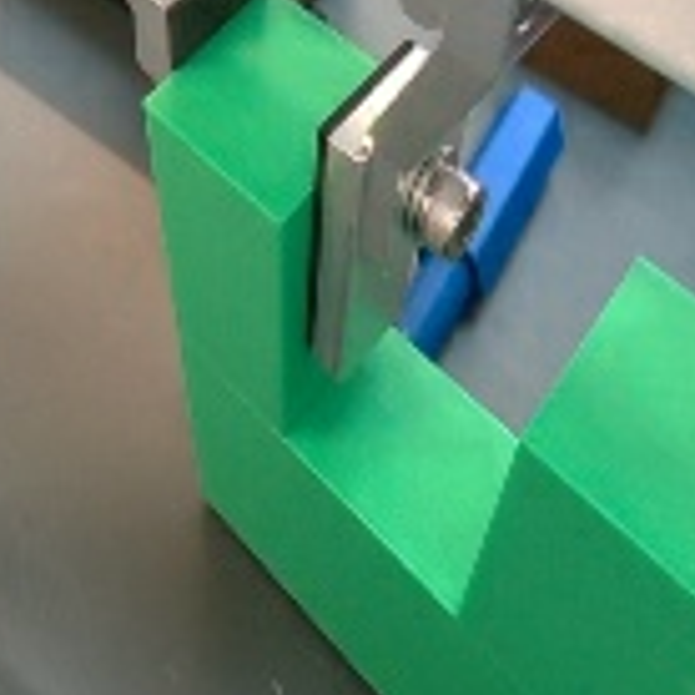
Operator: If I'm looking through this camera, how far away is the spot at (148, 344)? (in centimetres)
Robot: The spot at (148, 344) sits about 23 centimetres away.
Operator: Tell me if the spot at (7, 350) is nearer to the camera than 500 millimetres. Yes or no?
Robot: yes
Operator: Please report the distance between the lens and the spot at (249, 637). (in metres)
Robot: Its depth is about 0.19 metres.
